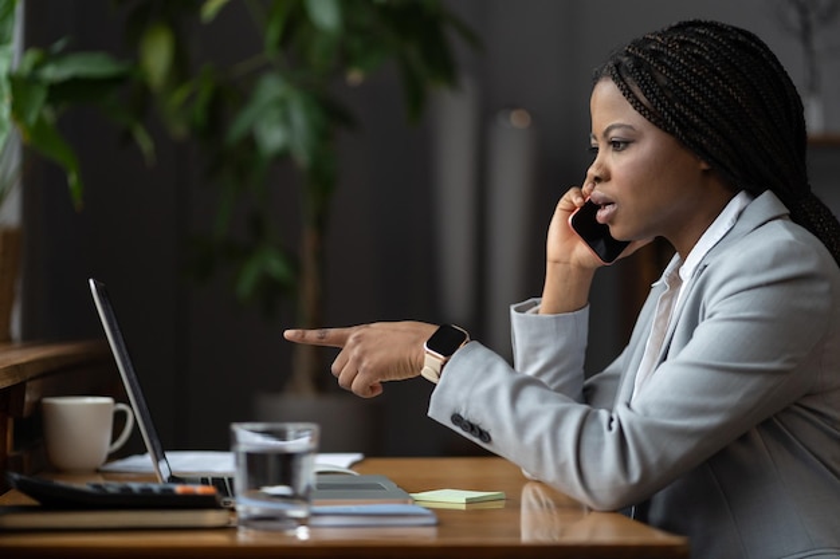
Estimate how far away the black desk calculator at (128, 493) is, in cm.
354.3
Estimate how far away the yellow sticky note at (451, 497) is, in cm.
382.0
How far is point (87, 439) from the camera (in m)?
4.21
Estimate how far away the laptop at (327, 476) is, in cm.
387.5
